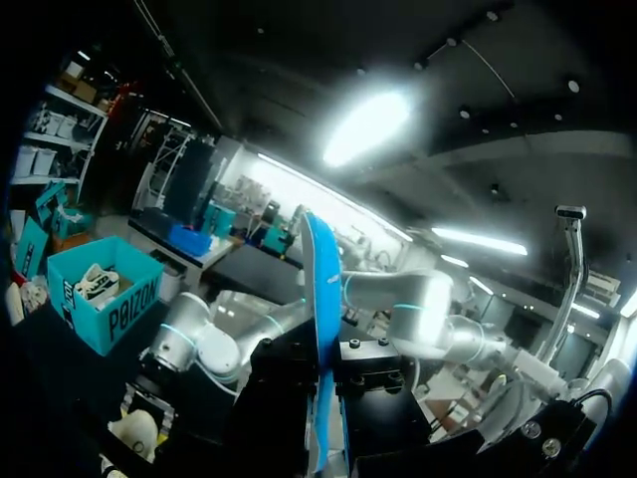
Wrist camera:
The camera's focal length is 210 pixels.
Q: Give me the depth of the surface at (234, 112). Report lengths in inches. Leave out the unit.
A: 164.2
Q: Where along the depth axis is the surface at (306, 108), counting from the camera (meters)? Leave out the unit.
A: 3.231
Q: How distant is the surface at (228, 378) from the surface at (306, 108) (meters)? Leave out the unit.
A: 3.998
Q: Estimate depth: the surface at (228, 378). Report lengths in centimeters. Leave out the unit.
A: 40.5
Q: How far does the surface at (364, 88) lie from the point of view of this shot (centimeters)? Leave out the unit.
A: 221.2
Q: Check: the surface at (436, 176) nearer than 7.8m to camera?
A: Yep.
